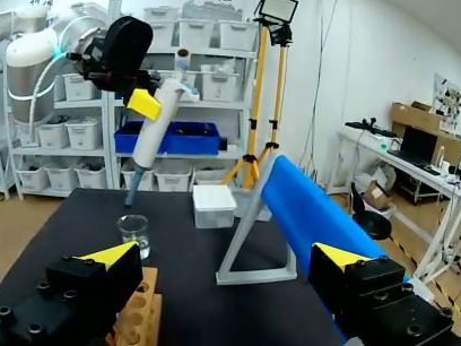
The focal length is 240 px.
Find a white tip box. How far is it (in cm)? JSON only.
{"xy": [214, 205], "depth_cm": 59.8}
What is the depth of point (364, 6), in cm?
217.5
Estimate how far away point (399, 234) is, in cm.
178.8
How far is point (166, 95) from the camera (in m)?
0.26
